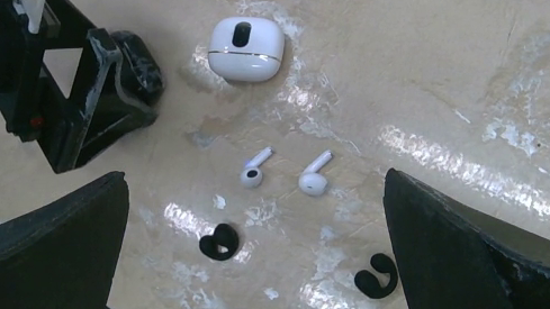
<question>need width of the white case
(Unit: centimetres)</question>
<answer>It measures about 5.3 cm.</answer>
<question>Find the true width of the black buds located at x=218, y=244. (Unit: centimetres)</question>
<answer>I'd say 2.7 cm.</answer>
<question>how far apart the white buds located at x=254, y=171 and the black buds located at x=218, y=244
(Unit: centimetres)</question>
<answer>I get 5.7 cm.</answer>
